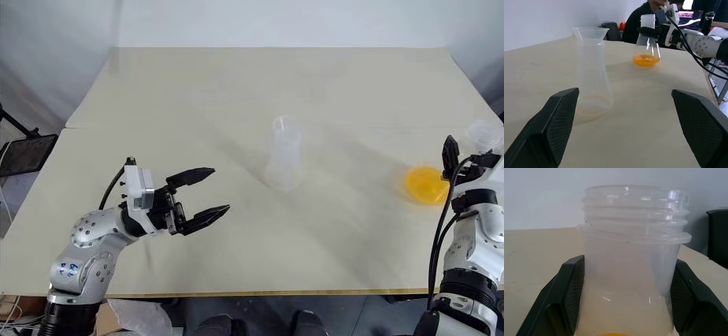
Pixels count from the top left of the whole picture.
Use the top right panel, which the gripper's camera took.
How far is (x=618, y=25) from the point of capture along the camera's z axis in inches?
45.32

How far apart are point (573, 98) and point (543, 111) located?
27mm

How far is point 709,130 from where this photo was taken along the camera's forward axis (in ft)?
0.208

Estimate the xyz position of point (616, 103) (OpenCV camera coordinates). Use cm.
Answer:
(0.1, 3.6, 26.7)

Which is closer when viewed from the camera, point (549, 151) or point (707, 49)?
point (549, 151)

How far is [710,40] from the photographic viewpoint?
32.9 cm

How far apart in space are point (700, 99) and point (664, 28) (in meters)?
0.354

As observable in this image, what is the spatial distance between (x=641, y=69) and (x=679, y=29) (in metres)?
0.148

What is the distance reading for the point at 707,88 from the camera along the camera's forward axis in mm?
342

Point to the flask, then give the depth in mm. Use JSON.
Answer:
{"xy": [646, 44], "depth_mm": 429}

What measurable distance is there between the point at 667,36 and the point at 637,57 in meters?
0.112

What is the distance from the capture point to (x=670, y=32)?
0.369m

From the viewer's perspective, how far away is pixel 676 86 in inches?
13.54

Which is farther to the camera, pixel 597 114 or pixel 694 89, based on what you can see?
pixel 694 89

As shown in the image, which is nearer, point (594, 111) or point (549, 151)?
point (549, 151)

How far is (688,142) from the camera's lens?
0.079 metres

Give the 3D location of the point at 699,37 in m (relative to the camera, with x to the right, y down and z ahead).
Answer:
(0.209, -0.119, 0.344)

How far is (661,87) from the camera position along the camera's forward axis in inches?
13.27
